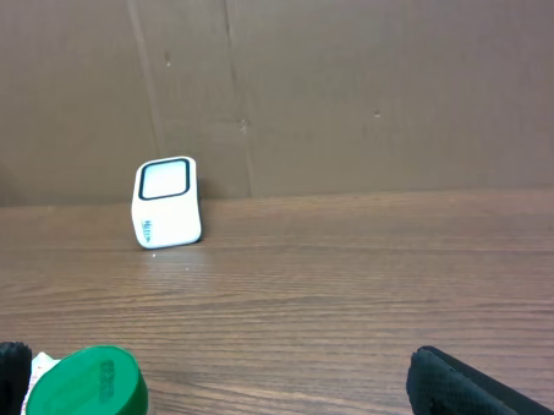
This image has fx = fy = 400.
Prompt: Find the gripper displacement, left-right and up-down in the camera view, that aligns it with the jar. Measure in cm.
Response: 7.3 centimetres left, then 11.2 centimetres down.

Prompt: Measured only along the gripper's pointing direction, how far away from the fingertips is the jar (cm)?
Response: Approximately 8.6 centimetres.

